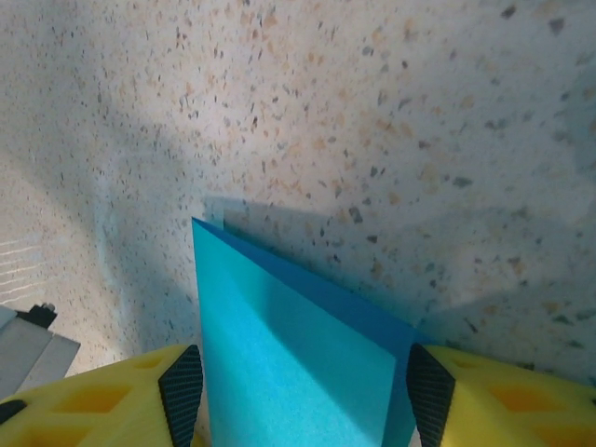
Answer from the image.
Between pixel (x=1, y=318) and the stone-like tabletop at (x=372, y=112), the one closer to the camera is the stone-like tabletop at (x=372, y=112).
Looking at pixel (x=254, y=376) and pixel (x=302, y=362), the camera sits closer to pixel (x=302, y=362).
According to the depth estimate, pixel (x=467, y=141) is 76 millimetres from the camera.
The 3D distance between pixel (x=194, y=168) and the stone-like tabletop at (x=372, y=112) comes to 78 millimetres.
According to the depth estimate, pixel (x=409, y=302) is 92 millimetres from the camera.
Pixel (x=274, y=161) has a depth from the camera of 112 millimetres.
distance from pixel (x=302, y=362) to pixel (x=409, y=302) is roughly 34 millimetres
